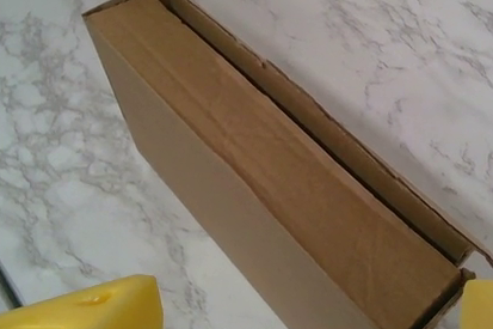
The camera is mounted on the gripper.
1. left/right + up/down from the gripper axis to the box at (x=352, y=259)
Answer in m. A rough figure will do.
Right 0.02 m, down 0.08 m.
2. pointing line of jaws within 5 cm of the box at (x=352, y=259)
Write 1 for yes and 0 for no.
0
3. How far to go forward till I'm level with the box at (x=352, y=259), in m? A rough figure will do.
0.10 m.
